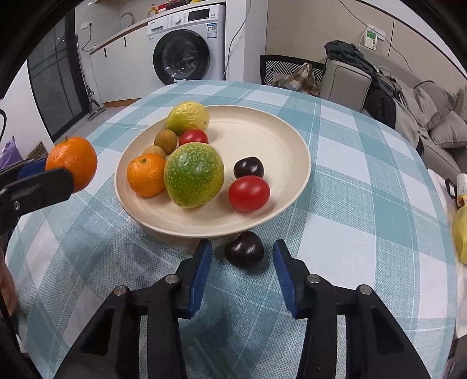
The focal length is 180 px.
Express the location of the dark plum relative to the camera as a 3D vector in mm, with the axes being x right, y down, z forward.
(5, -29, 149)
